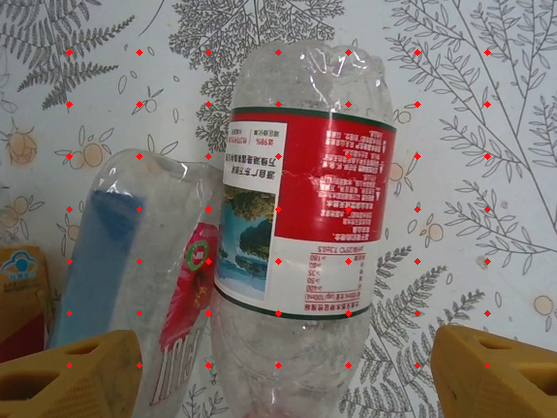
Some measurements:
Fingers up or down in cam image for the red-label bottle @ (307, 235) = Up
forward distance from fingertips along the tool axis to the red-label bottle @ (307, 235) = 3.4 centimeters
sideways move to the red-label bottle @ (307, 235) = Right 0.7 centimeters
